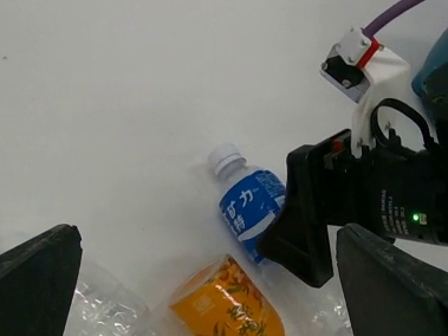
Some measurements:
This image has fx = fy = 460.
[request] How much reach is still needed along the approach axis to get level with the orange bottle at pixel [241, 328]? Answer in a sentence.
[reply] The forward distance from the fingertips along the gripper's axis to the orange bottle at pixel [241, 328] is 4.8 centimeters.
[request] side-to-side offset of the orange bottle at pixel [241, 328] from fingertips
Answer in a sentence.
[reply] Seen from the wrist camera, the orange bottle at pixel [241, 328] is offset from the fingertips by 1.7 centimeters to the right.
